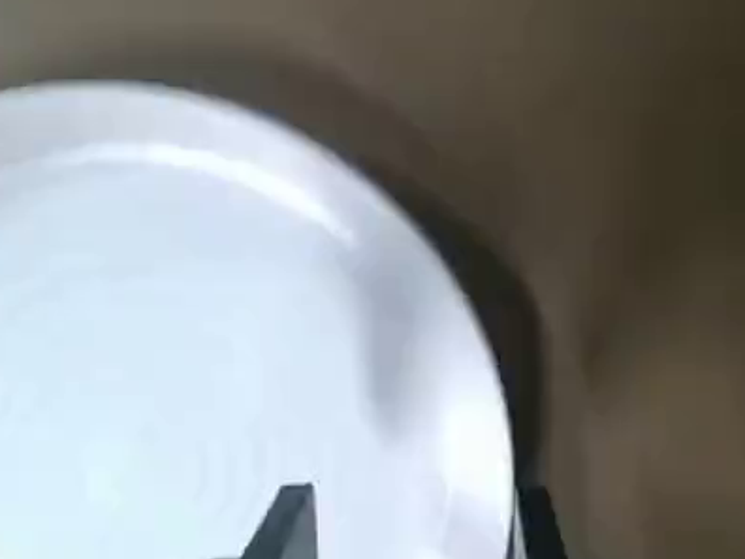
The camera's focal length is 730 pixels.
Operator: From the wrist camera, does the glossy round white plate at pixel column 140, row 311 show up left or right of the gripper? Tell me briefly.
Robot: The glossy round white plate? left.
Operator: Vertically, in the gripper's view, how far is the glossy round white plate from the jaws' center line? Tell me briefly.
Robot: 3.9 centimeters up in the tool frame.
